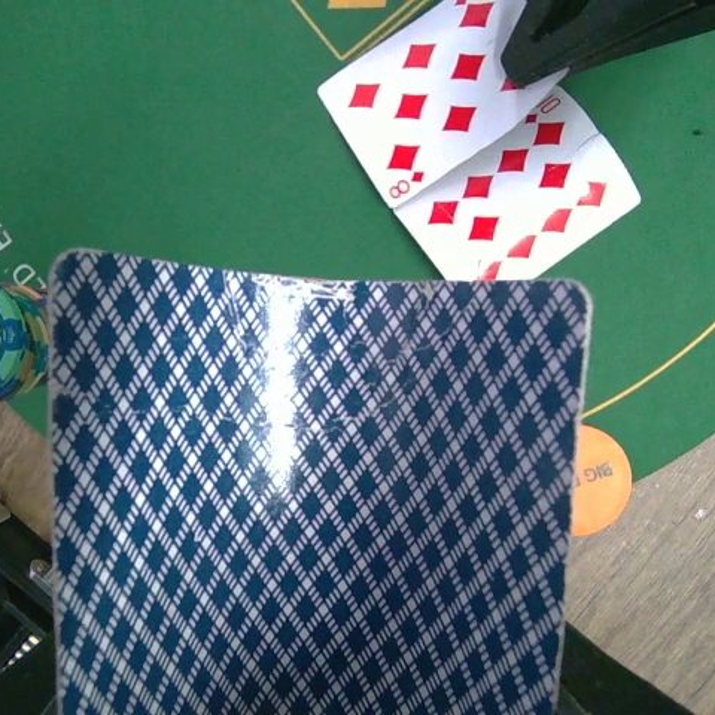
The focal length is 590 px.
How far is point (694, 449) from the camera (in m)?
0.25
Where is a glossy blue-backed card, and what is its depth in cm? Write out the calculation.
Location: (313, 475)
Edges: (56, 481), (569, 496)
Apparent size = √((569 − 56)² + (496 − 481)²) = 513 px
Real size ≈ 5.0 cm
Depth = focal length × real size ÷ apparent size = 590 × 5.0 ÷ 513 = 5.8 cm
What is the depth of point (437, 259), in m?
0.24
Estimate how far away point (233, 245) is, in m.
0.26
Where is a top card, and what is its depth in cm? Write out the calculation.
Location: (429, 97)
Edges: (353, 149), (502, 48)
Apparent size = √((502 − 353)² + (149 − 48)²) = 180 px
Real size ≈ 7.0 cm
Depth = focal length × real size ÷ apparent size = 590 × 7.0 ÷ 180 = 22.9 cm
